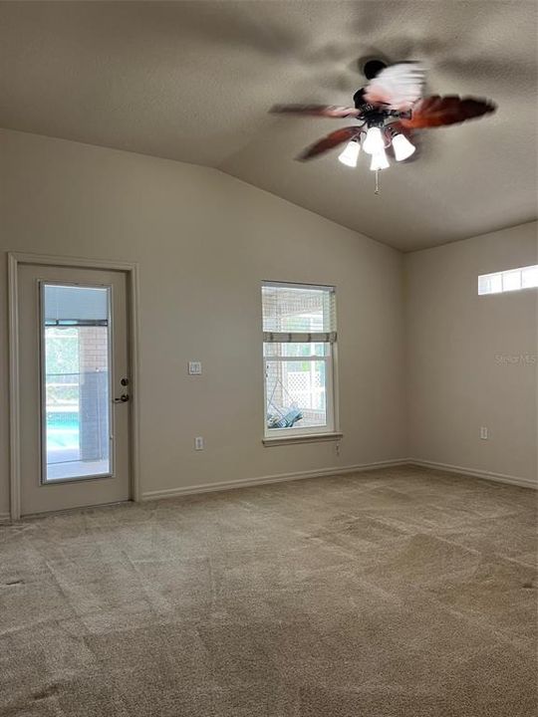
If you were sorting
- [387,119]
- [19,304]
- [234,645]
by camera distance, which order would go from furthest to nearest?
[19,304] > [387,119] > [234,645]

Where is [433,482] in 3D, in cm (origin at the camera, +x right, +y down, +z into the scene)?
(157, 118, 514)

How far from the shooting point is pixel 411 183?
179 inches

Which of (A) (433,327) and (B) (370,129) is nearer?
(B) (370,129)

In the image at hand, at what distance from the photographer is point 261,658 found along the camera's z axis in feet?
6.82

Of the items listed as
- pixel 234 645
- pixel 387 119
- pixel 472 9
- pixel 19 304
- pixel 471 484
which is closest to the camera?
pixel 234 645

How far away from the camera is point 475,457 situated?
17.7 ft

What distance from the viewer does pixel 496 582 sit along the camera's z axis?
277 centimetres

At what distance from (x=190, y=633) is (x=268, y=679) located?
475 mm

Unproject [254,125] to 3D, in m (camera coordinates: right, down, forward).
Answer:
(-0.11, -1.74, 4.05)

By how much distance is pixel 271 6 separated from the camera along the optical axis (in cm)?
266

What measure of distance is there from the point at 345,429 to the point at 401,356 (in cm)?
115

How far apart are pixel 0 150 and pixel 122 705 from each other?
3.88 m

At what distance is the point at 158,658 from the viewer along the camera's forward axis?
2090mm

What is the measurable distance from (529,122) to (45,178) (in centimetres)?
353

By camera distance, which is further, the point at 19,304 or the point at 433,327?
the point at 433,327

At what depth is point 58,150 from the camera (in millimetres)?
4309

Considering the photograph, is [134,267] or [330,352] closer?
[134,267]

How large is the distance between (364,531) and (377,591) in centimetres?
97

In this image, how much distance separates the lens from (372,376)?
593 centimetres

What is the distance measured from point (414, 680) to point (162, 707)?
0.88 metres

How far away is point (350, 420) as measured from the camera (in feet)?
18.9

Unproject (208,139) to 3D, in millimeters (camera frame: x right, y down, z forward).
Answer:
(-483, -1752, 4332)
